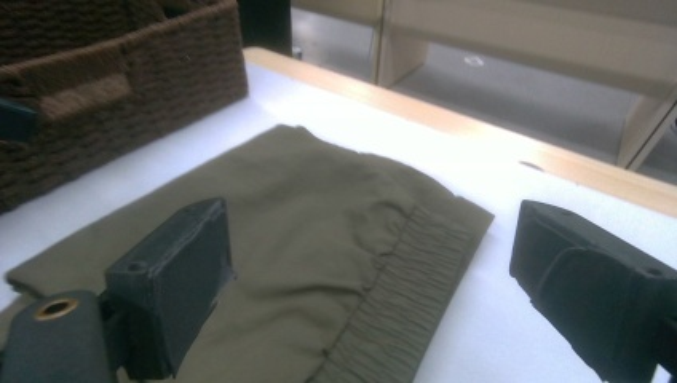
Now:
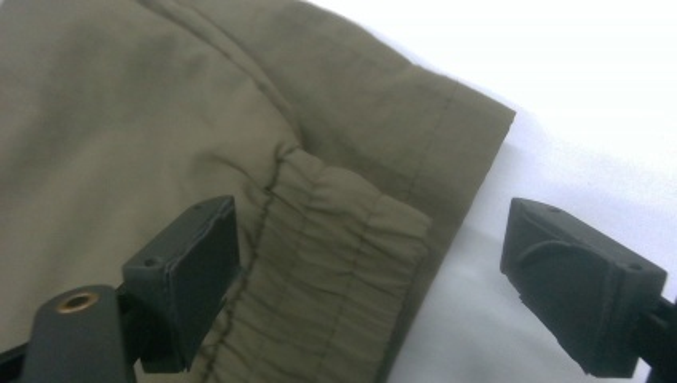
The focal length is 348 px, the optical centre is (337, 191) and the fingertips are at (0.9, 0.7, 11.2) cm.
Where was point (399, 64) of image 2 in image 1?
[450, 193]
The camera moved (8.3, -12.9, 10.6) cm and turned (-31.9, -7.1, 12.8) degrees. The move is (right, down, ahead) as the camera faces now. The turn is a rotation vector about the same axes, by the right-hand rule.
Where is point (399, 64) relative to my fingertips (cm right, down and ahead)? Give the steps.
In image 1: (450, 193)
Lens distortion: small
Corrected for the turn = (450, 193) rotated by (31.9, 7.1, -12.8) degrees = (501, -69)
Shift in y = -69 - 64 = -133 px
Pixels from centre = -69 - 191 = -260 px
Depth = (focal length * move down - pixels from centre * move ahead) / shift = (348 * (-12.9) - (-260) * 10.6) / (-133) = (-4489.2 - (-2756)) / (-133) = -1733.2 / (-133) = 13.0 cm
Right of the camera = (x - centre x) * depth / focal length = (399 - 337) * 13.0 / 348 = 2.3 cm
Down from the camera = (y - centre y) * depth / focal length = (64 - 191) * 13.0 / 348 = -4.7 cm
From the fingertips = (right, down, depth) - fingertips = (2.3, -4.7, 13.0) - (0.9, 0.7, 11.2) = (1.4, -5.4, 1.8) cm
Between the fingers? no
